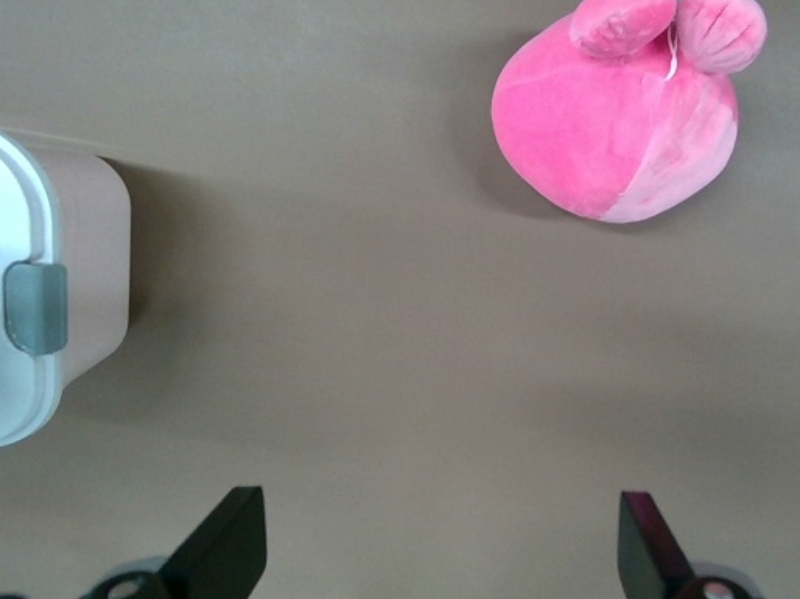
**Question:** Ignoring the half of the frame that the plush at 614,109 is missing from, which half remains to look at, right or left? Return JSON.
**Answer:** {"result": "right"}

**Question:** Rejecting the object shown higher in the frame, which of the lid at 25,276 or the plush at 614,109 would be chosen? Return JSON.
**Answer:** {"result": "the lid"}

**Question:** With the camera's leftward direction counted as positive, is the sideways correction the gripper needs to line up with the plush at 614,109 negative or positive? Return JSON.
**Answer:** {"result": "negative"}

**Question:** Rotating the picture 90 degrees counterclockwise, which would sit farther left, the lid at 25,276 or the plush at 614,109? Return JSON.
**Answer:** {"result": "the plush"}

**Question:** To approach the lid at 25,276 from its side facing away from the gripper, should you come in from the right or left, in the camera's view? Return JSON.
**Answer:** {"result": "left"}

